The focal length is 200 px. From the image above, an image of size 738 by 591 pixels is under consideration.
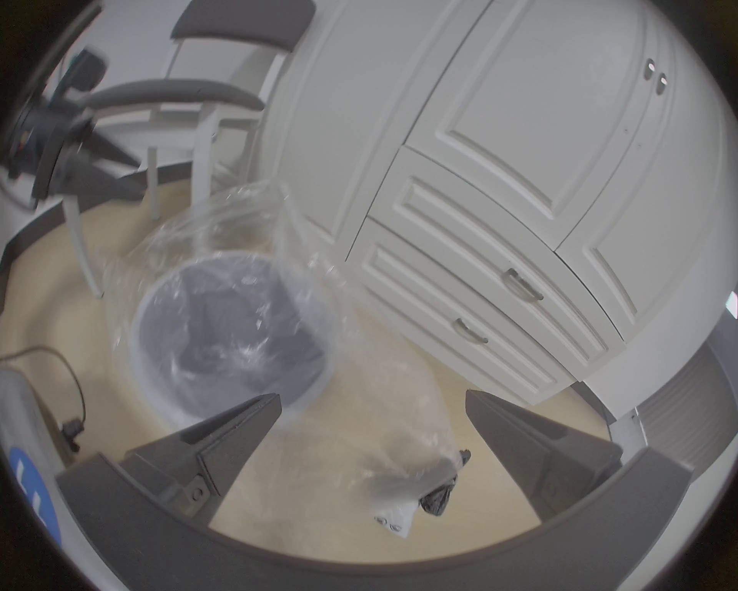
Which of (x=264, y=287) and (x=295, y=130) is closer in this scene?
(x=264, y=287)

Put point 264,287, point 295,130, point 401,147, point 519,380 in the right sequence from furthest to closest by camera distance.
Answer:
1. point 519,380
2. point 295,130
3. point 401,147
4. point 264,287

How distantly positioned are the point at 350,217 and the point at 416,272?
22.1 centimetres

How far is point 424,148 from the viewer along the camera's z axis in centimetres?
34.6

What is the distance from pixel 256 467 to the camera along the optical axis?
24.5 cm

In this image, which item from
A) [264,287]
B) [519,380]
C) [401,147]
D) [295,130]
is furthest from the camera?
[519,380]

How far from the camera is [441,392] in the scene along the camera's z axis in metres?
0.523

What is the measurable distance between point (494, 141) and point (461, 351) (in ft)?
1.724

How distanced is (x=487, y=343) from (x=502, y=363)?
3.58 inches

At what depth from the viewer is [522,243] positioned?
0.344 meters

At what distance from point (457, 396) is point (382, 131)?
725mm

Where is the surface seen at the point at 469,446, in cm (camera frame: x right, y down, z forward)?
(27.2, 40.5, 42.5)

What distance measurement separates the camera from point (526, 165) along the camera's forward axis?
10.95 inches

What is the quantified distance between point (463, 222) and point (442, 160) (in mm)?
137

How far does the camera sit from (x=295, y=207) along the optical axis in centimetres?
55.3

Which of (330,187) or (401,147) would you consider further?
(330,187)

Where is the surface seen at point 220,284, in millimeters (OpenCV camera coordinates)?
(-207, -17, 237)

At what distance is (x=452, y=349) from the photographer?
1.837 ft

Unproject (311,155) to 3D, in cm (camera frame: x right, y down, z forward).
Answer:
(-15.3, -37.6, 45.4)

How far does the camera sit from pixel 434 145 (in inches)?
13.23

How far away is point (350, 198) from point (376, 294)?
0.276 metres

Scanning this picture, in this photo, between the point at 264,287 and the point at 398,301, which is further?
the point at 398,301

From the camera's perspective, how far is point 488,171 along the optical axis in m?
0.316
